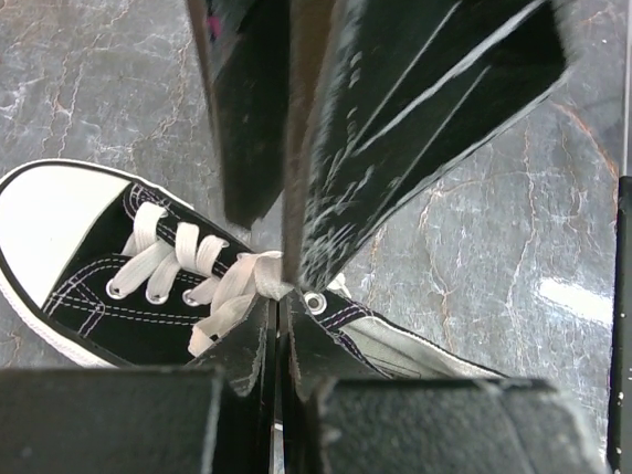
required lateral move for the shoe: left
the shoe z distance from camera: 0.188 meters
